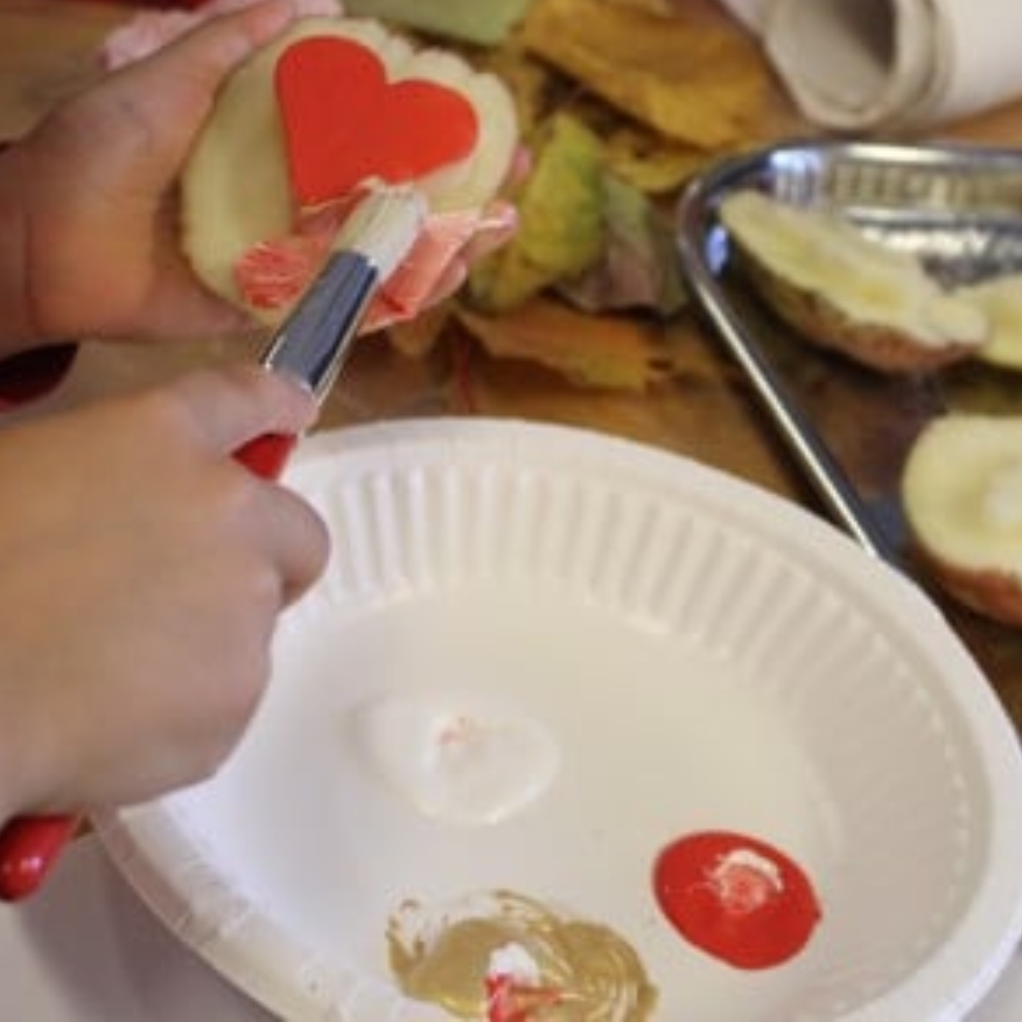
| measured depth of the red heart shape on potato (metres) | 0.58 |
| measured depth of the paint brush (metres) | 0.52 |
| measured depth of point (421, 733) (metres) | 0.60 |
| measured depth of point (869, 603) (metres) | 0.62 |
| measured depth of point (176, 428) (metres) | 0.50 |
